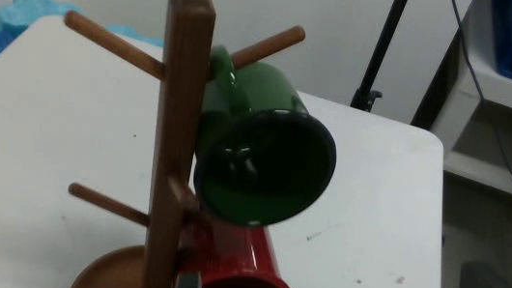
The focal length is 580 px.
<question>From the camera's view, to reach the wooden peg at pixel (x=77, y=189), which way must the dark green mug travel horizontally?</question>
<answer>Left.</answer>
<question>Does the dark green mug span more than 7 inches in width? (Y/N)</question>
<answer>N.</answer>
